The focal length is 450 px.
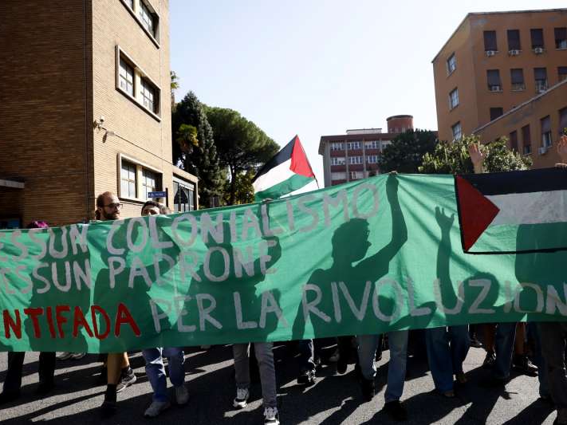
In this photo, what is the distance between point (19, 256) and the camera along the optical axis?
4.43 metres

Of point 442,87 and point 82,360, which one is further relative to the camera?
point 442,87

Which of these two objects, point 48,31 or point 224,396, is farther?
point 48,31

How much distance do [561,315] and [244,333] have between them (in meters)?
2.57

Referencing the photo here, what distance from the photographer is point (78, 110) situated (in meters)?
13.4

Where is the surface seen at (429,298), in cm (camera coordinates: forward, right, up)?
(388, 126, -75)

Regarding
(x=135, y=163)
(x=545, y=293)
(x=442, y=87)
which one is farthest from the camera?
(x=442, y=87)

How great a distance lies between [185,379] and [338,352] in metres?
1.82

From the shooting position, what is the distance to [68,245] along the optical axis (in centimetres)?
433

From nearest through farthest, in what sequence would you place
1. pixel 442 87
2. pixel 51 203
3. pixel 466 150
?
pixel 51 203
pixel 466 150
pixel 442 87

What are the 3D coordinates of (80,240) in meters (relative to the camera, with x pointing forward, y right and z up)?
(4.30, -1.93, -0.27)

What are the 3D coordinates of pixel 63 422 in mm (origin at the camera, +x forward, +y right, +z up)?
(3908, -1908, -1819)

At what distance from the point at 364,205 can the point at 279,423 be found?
1971 millimetres

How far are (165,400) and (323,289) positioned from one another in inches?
68.1

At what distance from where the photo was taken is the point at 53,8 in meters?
13.8

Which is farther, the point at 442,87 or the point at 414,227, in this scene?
the point at 442,87

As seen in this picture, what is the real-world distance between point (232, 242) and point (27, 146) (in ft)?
39.4

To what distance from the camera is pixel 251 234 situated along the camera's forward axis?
4.09 meters

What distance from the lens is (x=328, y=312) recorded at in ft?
12.9

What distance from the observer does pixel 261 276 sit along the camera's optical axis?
13.1ft

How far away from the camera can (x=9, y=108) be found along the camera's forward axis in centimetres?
1359

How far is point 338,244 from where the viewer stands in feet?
13.1

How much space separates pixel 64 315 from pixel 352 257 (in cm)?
272
